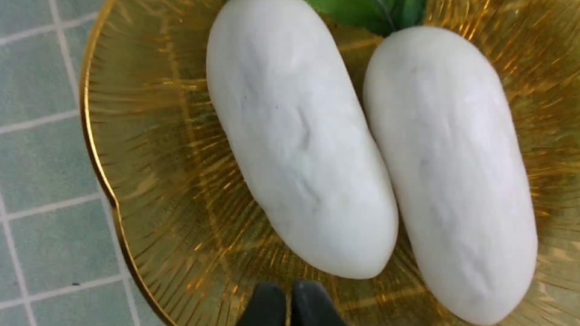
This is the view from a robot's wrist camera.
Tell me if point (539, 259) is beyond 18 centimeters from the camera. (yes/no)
Yes.
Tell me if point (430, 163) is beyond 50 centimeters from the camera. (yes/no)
No.
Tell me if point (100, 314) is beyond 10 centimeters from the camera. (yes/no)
Yes.
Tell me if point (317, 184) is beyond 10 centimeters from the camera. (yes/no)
Yes.
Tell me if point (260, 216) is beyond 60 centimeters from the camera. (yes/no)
No.
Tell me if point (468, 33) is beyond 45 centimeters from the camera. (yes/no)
No.
